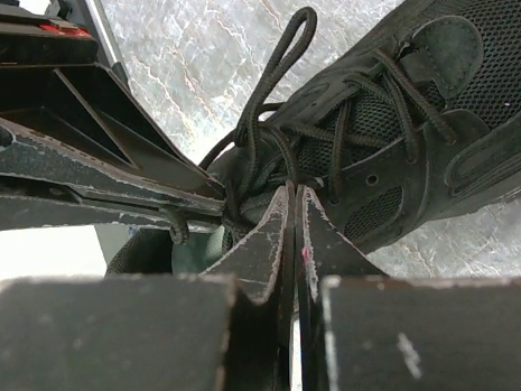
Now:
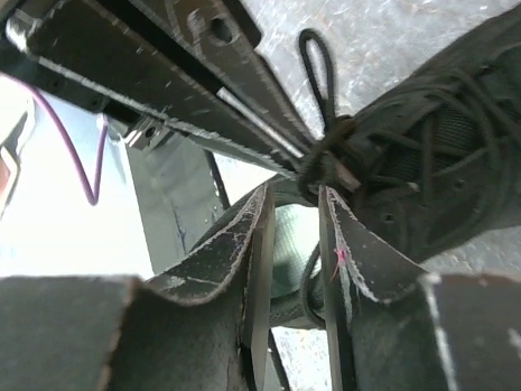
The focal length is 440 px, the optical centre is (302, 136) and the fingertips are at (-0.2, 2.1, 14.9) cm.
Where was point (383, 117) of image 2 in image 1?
[301, 105]
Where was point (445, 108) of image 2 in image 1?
[363, 93]
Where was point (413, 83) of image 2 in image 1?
[338, 65]
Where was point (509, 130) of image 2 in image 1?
[427, 117]
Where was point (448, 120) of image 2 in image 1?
[366, 107]
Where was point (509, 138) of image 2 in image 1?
[428, 126]
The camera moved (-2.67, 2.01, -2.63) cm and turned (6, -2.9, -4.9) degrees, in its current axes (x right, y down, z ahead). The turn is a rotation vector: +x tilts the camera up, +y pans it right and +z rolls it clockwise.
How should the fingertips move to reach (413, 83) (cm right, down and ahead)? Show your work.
Match in image 1: (338, 65)
Lens distortion: small
With the camera's turn undone = (338, 65) rotated by (-6, 2.9, 4.9) degrees = (364, 116)
Disparity in x = 364 - 413 = -49 px
Pixels from centre = 364 - 302 = 62 px
Depth = (focal length * move right - pixels from centre * move ahead) / disparity = (440 * (-2.67) - 62 * (-2.63)) / (-49) = (-1174.8 - (-163.06)) / (-49) = -1011.74 / (-49) = 20.6 cm
Right of the camera = (x - centre x) * depth / focal length = (413 - 302) * 20.6 / 440 = 5.2 cm
Down from the camera = (y - centre y) * depth / focal length = (83 - 136) * 20.6 / 440 = -2.5 cm
From the fingertips = (right, down, depth) - fingertips = (5.2, -2.5, 20.6) - (-0.2, 2.1, 14.9) = (5.4, -4.6, 5.7) cm
If I closed now, would that point be between the fingertips? no
